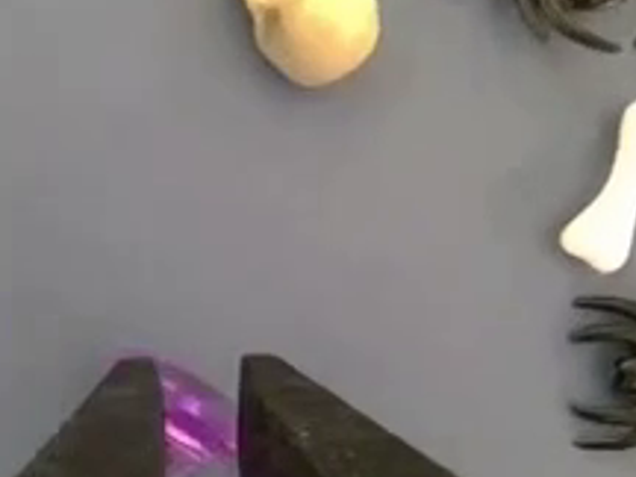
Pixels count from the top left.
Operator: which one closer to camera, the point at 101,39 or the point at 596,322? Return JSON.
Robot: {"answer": "point at 101,39"}
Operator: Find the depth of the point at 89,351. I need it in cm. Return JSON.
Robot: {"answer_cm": 12.6}
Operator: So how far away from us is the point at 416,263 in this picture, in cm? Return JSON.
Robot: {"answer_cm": 14.2}
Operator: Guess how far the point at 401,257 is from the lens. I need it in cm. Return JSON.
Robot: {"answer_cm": 14.1}
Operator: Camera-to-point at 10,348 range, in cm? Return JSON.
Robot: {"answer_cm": 12.2}
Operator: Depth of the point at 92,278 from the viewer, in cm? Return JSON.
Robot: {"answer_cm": 12.6}
